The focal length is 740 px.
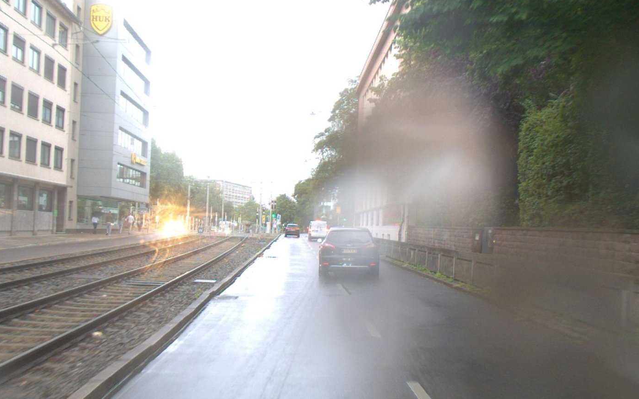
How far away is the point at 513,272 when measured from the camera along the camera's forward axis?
49.8 ft

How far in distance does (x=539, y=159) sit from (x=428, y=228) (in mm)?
15638

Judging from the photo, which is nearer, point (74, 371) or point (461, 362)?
point (74, 371)

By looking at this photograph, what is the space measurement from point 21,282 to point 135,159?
56341 mm

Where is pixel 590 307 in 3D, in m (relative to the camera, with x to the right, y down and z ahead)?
(4.09, 1.56, 11.17)

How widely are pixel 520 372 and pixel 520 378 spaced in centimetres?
45

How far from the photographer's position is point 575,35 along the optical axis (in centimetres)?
1190

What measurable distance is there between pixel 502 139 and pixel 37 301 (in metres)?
19.9

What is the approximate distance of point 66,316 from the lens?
454 inches

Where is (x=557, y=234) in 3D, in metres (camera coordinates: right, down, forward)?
(5.85, 0.82, 18.19)

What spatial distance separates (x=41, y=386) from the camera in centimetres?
662

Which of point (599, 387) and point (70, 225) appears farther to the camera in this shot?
point (70, 225)

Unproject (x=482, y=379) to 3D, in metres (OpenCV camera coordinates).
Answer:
(1.63, 1.72, 7.37)

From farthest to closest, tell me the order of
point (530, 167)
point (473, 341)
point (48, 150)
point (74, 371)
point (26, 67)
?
point (48, 150), point (26, 67), point (530, 167), point (473, 341), point (74, 371)

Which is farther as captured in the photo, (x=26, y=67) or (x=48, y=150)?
(x=48, y=150)

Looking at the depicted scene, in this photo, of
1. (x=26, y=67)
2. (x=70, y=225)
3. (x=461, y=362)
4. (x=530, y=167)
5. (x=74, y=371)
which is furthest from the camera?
(x=70, y=225)

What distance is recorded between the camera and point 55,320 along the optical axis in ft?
37.2

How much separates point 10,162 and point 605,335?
4507 cm

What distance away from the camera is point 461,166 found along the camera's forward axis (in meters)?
31.0

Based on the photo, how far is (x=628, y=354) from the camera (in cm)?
908

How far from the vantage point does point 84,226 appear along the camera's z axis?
6488 cm

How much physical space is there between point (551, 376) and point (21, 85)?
4825cm

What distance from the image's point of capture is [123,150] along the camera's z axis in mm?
66960
